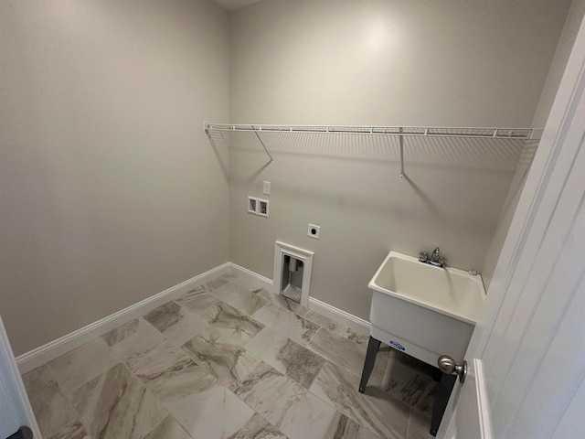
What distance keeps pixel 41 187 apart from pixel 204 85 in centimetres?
140

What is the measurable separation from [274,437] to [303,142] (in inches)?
77.4

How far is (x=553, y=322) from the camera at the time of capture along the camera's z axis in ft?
1.18

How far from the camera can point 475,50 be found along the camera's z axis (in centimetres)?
133

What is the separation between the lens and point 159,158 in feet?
6.43

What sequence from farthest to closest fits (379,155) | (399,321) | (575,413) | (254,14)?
1. (254,14)
2. (379,155)
3. (399,321)
4. (575,413)

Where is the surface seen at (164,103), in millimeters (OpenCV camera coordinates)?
(-1004, -910, 1898)

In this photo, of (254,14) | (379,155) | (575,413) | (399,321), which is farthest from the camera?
(254,14)

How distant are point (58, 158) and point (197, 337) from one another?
5.03 feet

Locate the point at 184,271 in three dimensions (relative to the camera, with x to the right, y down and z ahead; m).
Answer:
(-1.08, 0.52, 2.41)

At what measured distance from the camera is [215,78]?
220cm

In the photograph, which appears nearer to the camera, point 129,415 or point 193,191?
point 129,415

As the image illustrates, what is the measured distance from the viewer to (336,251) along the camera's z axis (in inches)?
81.3

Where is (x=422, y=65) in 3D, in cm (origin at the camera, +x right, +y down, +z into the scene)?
(80, -95, 148)

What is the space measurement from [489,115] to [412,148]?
412 millimetres

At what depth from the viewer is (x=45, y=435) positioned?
1.21 m

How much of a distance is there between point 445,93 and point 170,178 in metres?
2.10

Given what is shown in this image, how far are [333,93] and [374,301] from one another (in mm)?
1479

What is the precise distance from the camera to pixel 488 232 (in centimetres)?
147

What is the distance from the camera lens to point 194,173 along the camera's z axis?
224 centimetres

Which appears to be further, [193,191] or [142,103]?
[193,191]

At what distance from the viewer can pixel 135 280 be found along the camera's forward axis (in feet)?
6.67

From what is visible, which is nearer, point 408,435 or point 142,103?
point 408,435
